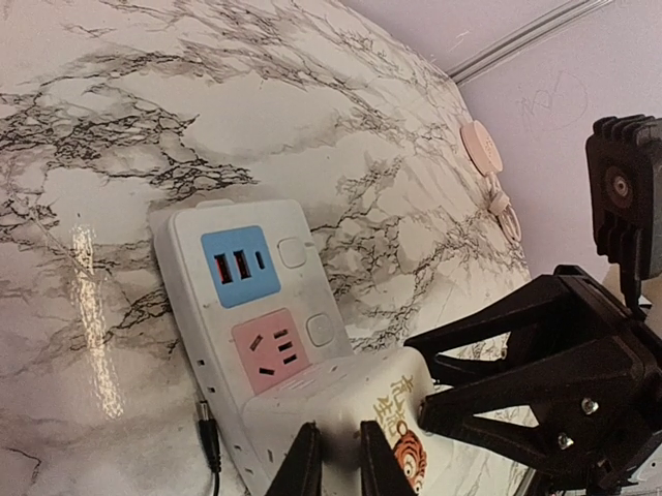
Depth estimate for the surface at (49, 310), please. Reply in plain English.
=> Its depth is about 11.1 centimeters.
Depth estimate for the surface at (551, 382), please. Reply in plain English.
=> Its depth is about 9.6 centimeters.
Depth estimate for the surface at (372, 230), please. Reply in plain English.
=> Its depth is about 28.1 centimeters.
Depth estimate for the surface at (191, 65), please. Reply in plain English.
=> Its depth is about 20.2 centimeters.
Depth estimate for the surface at (66, 127), please. Reply in plain English.
=> Its depth is about 13.4 centimeters.
